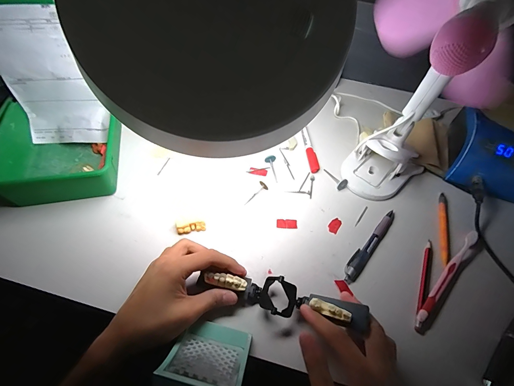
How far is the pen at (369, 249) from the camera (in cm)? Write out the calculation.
Opposite edges: (392, 209), (345, 280)
Physical size across the view ≈ 12.0 cm
Size in the image = √((392 - 345)² + (280 - 209)²) = 85 px
Focal length ≈ 280 px
Depth = focal length · physical size / size in the image = 280 · 12.0 / 85 = 39.5 cm
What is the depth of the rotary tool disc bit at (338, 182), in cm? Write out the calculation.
Opposite edges: (324, 168), (340, 190)
Physical size across the view ≈ 4.6 cm
Size in the image = √((340 - 324)² + (190 - 168)²) = 27 px
Depth = focal length · physical size / size in the image = 280 · 4.6 / 27 = 47.7 cm
